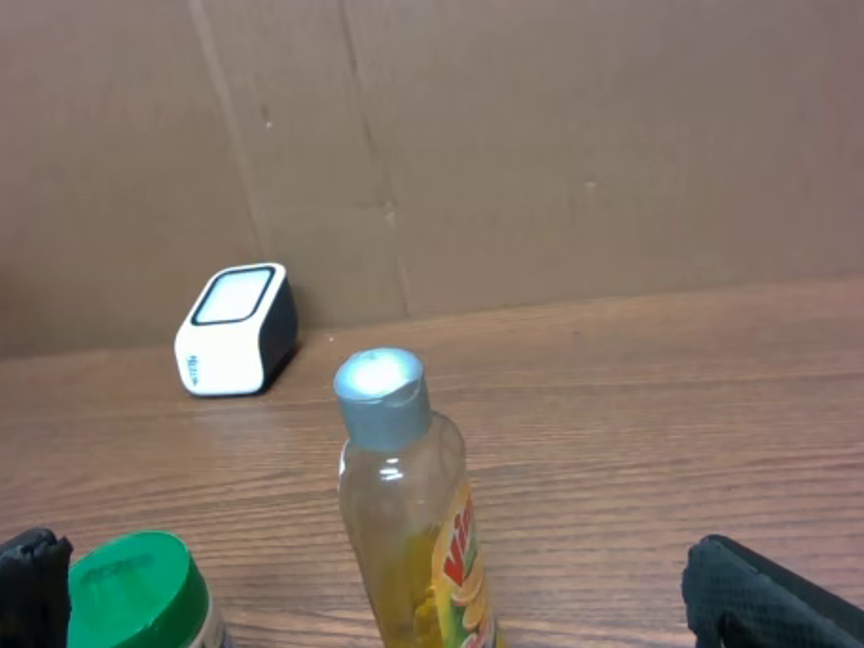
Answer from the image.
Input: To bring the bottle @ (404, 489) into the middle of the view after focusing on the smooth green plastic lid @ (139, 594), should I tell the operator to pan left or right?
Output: right
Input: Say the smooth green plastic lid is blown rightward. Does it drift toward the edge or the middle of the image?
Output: the middle
